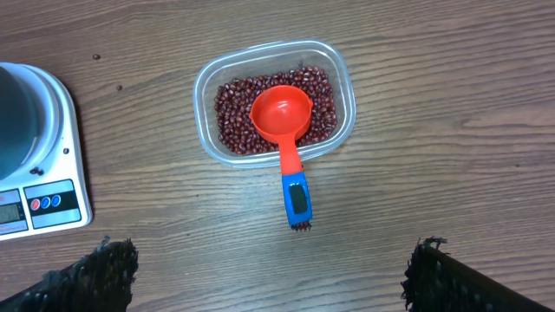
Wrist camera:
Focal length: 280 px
the bowl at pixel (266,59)/the white scale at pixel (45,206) closer to jaws	the bowl
the scoop forward distance from tips along the gripper's pointing direction	9.2 inches
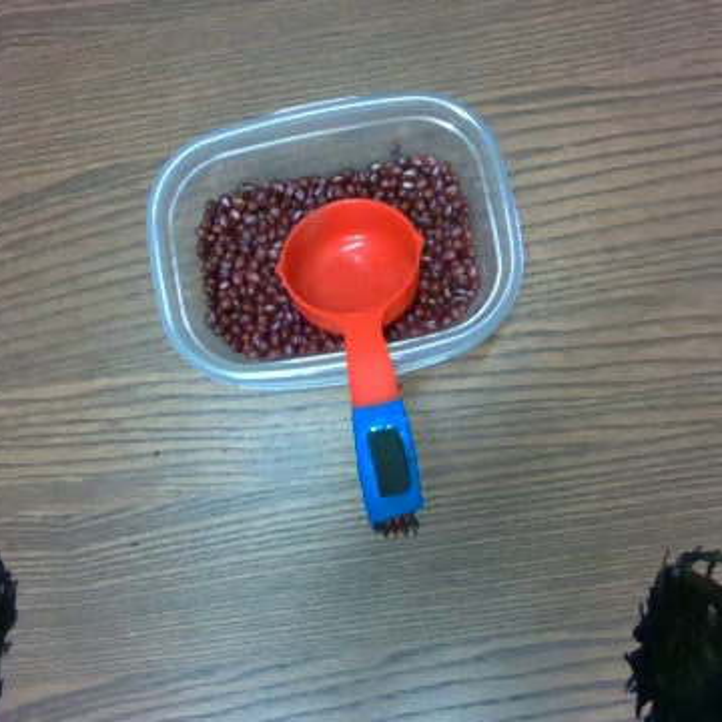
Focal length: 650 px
the bowl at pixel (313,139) forward distance from tips along the gripper's pointing direction	9.3 inches
